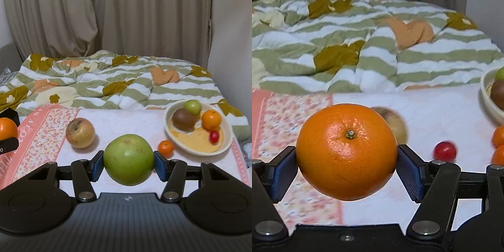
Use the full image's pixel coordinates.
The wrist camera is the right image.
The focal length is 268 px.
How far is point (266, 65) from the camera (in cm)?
79.6
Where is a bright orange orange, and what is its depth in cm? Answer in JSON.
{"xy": [347, 151], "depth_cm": 12.7}
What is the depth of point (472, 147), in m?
0.36
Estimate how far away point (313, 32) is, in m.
1.02
